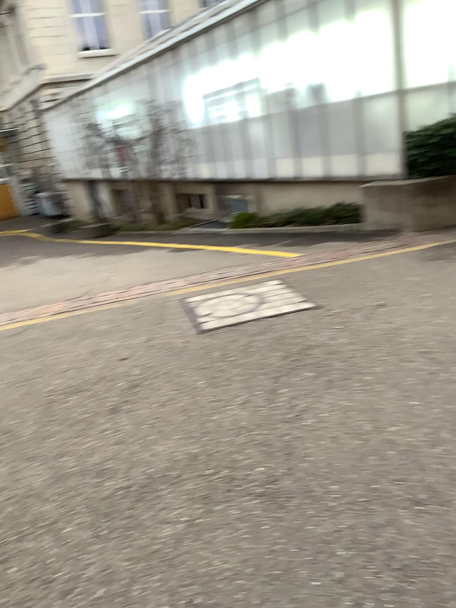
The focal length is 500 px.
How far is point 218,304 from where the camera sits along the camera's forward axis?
4973mm

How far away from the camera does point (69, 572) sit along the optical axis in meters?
1.97

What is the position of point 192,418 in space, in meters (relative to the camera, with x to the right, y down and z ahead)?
(-0.21, 0.72, 2.98)

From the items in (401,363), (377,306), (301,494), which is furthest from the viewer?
(377,306)

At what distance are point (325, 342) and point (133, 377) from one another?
1.45 metres

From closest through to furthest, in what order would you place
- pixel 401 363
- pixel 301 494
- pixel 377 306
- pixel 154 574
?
pixel 154 574 < pixel 301 494 < pixel 401 363 < pixel 377 306

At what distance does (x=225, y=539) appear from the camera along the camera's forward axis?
80.0 inches

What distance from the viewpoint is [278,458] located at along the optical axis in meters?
2.49

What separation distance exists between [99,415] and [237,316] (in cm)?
176

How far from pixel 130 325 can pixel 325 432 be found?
257 centimetres

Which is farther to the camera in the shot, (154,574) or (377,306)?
(377,306)

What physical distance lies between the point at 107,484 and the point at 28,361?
2.12m

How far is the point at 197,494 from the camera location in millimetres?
2320

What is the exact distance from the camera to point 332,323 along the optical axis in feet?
13.6

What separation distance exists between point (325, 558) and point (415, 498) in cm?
50

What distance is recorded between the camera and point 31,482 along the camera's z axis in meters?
2.59

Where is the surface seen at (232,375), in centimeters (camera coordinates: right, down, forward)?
(4, 54, 345)

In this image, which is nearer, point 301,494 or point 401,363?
point 301,494

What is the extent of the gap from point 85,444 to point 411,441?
176 centimetres

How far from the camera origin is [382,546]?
1.88 meters

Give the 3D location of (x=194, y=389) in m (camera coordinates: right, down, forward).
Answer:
(-0.21, 0.61, 3.33)

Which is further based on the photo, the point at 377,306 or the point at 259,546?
the point at 377,306

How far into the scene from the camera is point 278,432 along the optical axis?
271 centimetres
